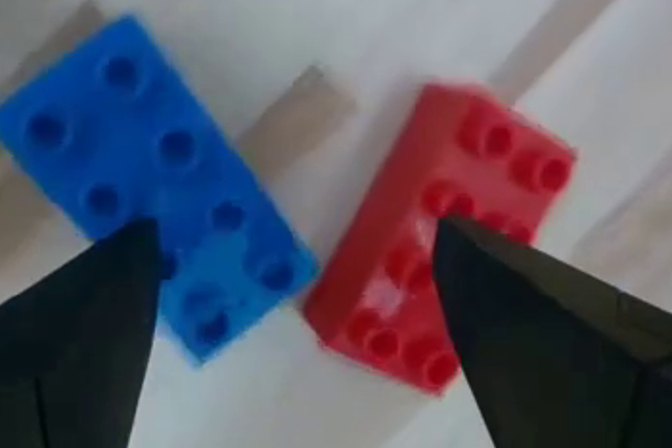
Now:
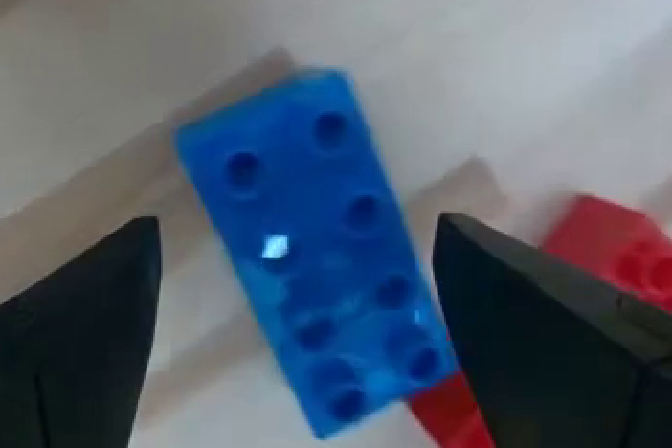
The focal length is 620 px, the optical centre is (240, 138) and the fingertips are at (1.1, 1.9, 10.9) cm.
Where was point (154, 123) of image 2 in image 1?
out of view
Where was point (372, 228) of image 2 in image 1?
[192, 160]
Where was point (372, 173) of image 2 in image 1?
[182, 107]
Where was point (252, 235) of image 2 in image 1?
[78, 189]
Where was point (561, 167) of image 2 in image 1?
[402, 59]
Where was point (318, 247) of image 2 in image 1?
[144, 188]
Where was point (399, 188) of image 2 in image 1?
[227, 115]
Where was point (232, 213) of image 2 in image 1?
[54, 173]
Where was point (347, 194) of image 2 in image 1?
[156, 133]
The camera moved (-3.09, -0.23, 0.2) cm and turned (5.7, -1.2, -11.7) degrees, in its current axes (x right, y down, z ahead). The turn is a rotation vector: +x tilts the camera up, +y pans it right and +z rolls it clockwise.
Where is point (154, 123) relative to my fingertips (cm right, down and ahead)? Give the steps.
Match in image 1: out of view, so can't triangulate
Depth by eye ≈ 12.0 cm
Right of the camera = (x − centre x) × depth / focal length = (154 − 240) × 12.0 / 620 = -1.7 cm
Down from the camera = (y − centre y) × depth / focal length = (123 − 138) × 12.0 / 620 = -0.3 cm
From the fingertips = (right, down, depth) − fingertips = (-1.7, -0.3, 12.0) − (1.1, 1.9, 10.9) = (-2.8, -2.2, 1.1) cm
Between the fingers? no
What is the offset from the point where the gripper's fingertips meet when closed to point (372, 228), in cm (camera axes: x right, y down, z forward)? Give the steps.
Match in image 1: (192, 160)
Lens distortion: small
Without the rotation = (192, 160) rotated by (-5.7, 1.2, 11.7) degrees = (195, 213)
Disparity in x = 195 − 372 = -177 px
Pixels from centre = 195 − 240 = -45 px
Depth = (focal length × move right − pixels from centre × move ahead) / disparity = (620 × (-3.09) − (-45) × 0.2) / (-177) = (-1915.8 − (-9)) / (-177) = -1906.8 / (-177) = 10.8 cm
Right of the camera = (x − centre x) × depth / focal length = (372 − 240) × 10.8 / 620 = 2.3 cm
Down from the camera = (y − centre y) × depth / focal length = (228 − 138) × 10.8 / 620 = 1.6 cm
From the fingertips = (right, down, depth) − fingertips = (2.3, 1.6, 10.8) − (1.1, 1.9, 10.9) = (1.2, -0.3, -0.1) cm
Between the fingers? yes
